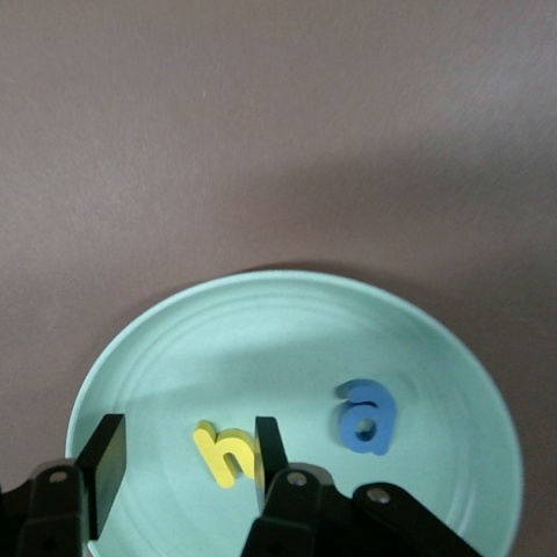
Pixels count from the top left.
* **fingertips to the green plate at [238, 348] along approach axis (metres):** 0.051
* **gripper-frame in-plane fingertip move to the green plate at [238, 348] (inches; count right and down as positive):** +0.8, -1.1
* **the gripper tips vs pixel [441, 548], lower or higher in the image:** higher
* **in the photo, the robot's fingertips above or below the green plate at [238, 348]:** below
